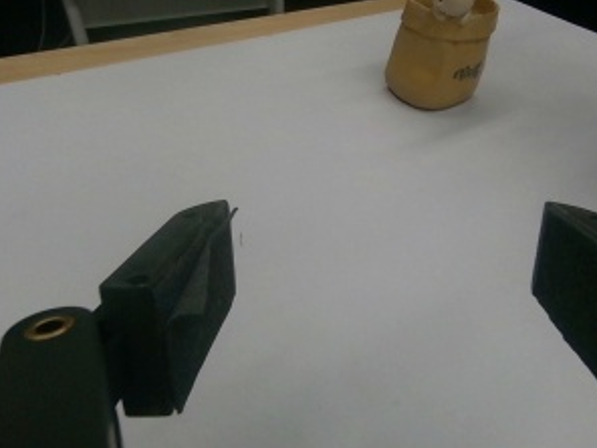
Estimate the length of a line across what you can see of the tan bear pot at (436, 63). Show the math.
Physical size ≈ 7.6 cm
Edges: (398, 35), (485, 61)
Size in pixels = √((485 - 398)² + (61 - 35)²) = 91 px
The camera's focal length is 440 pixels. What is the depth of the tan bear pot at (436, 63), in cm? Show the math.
Depth = focal length × physical size / size in pixels = 440 × 7.6 / 91 = 36.7 cm
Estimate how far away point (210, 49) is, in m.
0.420
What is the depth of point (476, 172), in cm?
31.3
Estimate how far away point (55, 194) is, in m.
0.255
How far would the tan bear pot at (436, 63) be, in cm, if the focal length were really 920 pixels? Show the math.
Depth = focal length × physical size / size in pixels = 920 × 7.6 / 91 = 76.8 cm
